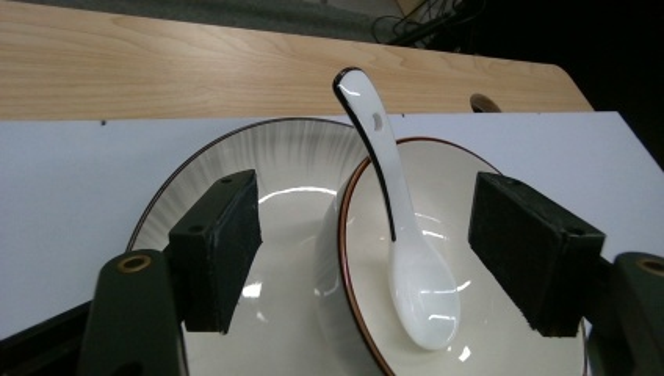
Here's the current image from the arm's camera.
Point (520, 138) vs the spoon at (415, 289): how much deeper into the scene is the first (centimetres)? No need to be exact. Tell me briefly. Around 17 cm deeper.
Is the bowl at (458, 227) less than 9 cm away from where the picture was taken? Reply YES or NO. NO
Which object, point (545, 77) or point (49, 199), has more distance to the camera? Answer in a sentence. Point (545, 77) is the more distant one.
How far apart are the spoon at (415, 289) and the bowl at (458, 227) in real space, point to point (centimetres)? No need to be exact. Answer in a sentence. They're about 4 cm apart.
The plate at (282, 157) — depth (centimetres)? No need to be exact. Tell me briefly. About 18 cm.
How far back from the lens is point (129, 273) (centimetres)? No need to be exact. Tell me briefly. Maybe 6 cm.
